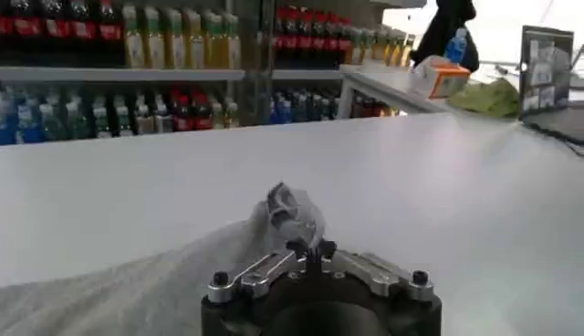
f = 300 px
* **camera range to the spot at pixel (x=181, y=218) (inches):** 12.7
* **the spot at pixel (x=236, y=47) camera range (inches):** 47.9
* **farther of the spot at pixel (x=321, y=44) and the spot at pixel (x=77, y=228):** spot at pixel (x=321, y=44)
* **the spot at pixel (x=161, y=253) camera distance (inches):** 10.9
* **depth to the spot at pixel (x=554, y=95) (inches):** 36.8
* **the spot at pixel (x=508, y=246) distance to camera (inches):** 13.9
